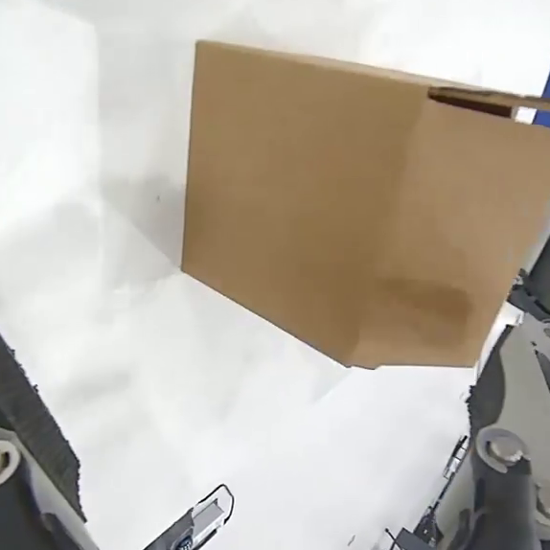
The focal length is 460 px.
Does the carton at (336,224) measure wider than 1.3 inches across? yes
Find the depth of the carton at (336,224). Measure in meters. 0.126 meters
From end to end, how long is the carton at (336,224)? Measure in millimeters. 110 millimeters
